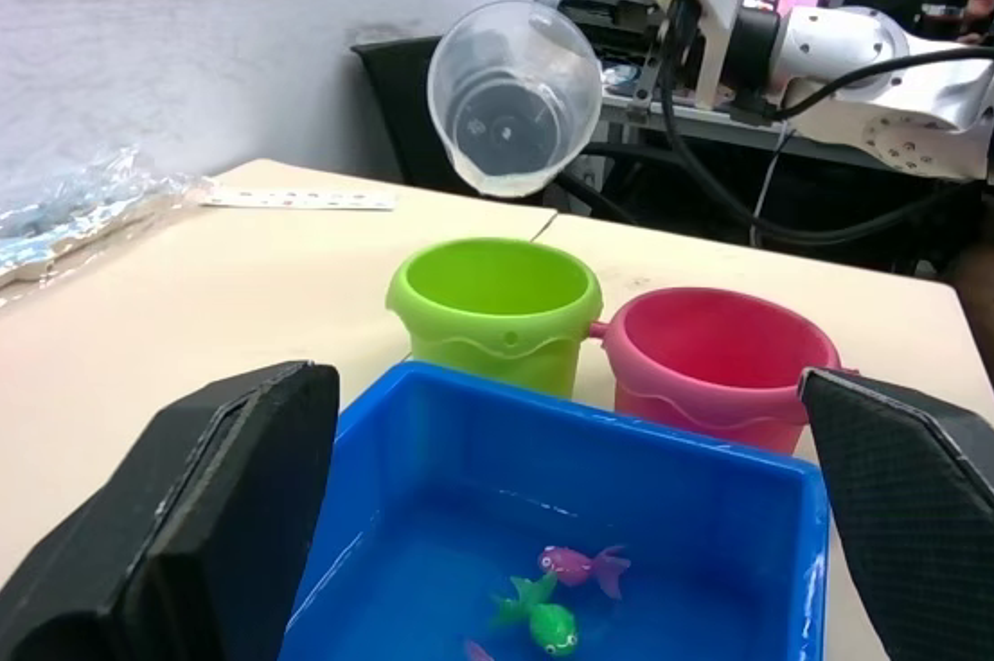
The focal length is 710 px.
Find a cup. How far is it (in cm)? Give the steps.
Location: (516, 99)
Edge pixels: (449, 157), (577, 28)
Span in the image = √((577 - 449)² + (157 - 28)²) = 182 px
Real span ≈ 9.7 cm
Depth = focal length · real span / span in the image = 710 · 9.7 / 182 = 37.8 cm
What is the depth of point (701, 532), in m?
0.297
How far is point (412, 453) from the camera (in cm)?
32.8
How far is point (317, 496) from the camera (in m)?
0.087
